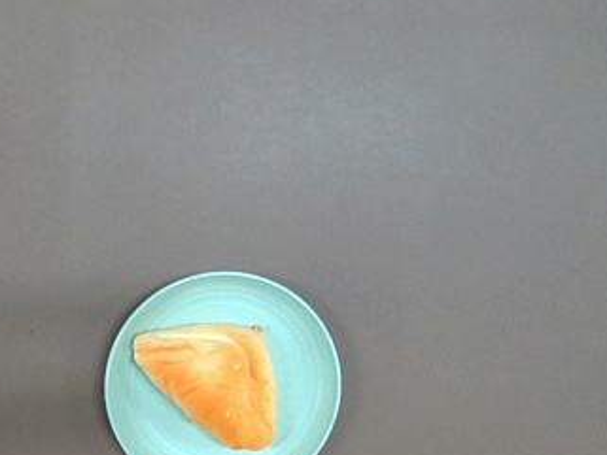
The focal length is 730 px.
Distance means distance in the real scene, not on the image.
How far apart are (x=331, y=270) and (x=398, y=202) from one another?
8.1 centimetres

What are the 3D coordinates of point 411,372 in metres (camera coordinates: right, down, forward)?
(0.094, 0.129, 0.647)

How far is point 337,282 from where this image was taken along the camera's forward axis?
2.075 ft

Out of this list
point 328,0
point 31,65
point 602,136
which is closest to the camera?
point 31,65

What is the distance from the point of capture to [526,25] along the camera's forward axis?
2.142ft

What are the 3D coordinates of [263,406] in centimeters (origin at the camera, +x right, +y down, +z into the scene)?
(-3.3, 15.1, 60.1)

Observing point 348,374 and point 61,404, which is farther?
point 348,374

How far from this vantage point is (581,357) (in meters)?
0.67

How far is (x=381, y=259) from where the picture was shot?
0.64 m

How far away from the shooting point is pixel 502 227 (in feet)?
2.15

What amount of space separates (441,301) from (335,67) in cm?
22.0

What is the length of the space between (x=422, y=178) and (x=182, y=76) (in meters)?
0.22

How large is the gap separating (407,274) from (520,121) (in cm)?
16.1

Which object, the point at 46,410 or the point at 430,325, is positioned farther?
the point at 430,325

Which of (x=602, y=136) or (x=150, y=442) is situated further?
(x=602, y=136)

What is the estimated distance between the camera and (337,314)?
2.078ft

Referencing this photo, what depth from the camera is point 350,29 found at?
62.7cm

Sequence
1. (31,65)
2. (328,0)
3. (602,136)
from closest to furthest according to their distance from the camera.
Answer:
(31,65) < (328,0) < (602,136)

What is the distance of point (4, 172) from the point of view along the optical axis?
58.0 cm

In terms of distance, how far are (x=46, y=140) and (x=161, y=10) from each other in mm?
141

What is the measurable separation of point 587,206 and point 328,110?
24.3 centimetres

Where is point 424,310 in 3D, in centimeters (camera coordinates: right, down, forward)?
(10.4, 7.4, 64.7)

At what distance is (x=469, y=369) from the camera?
65.7 cm
